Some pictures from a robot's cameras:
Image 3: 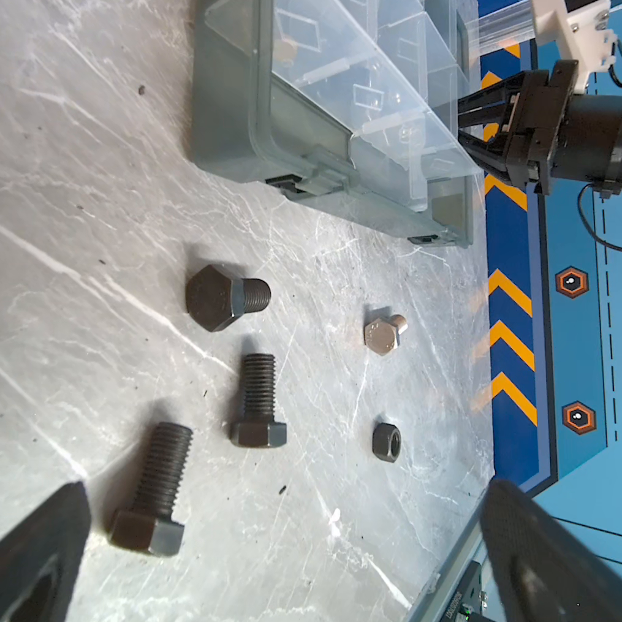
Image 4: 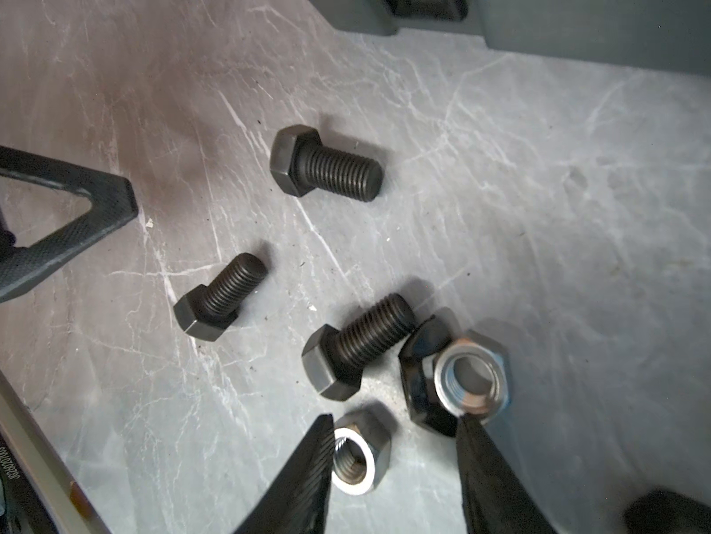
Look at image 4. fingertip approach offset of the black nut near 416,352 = 15 mm
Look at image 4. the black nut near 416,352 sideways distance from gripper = 8 mm right
